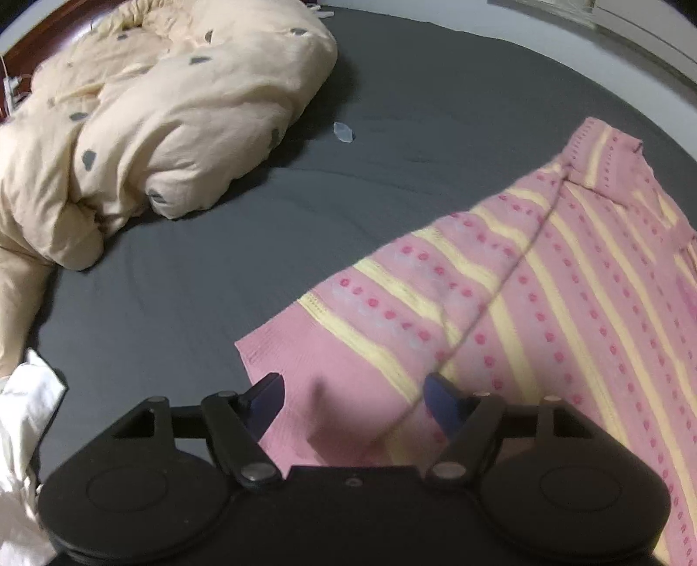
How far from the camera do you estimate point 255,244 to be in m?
0.273

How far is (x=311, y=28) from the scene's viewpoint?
317 mm

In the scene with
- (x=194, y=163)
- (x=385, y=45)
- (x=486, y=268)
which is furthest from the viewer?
(x=385, y=45)

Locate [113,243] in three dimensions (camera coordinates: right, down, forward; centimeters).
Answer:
(-29.8, -7.0, 31.6)

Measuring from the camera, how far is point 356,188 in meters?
0.291

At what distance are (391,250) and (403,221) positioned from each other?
0.058 m

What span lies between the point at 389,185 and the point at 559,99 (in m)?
0.358

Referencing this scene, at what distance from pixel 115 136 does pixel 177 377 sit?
0.238 meters

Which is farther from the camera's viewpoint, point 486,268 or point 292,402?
point 486,268

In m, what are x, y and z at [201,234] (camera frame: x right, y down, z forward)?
(-0.153, -0.065, 0.292)

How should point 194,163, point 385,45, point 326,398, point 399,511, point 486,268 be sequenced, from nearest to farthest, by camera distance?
point 399,511, point 326,398, point 486,268, point 194,163, point 385,45

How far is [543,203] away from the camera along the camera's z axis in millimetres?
246

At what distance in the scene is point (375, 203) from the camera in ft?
0.910

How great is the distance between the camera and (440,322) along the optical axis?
19.9 cm

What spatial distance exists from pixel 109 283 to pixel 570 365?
428mm

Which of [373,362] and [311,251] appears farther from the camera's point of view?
[311,251]

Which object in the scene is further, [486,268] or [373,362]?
[486,268]

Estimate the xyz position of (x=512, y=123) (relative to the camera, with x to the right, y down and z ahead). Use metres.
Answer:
(0.197, -0.220, 0.328)

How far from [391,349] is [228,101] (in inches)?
10.48

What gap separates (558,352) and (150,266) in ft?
1.192

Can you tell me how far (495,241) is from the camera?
0.231 m

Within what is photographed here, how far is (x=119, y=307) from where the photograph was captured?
0.261 meters

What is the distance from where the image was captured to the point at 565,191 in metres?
0.258
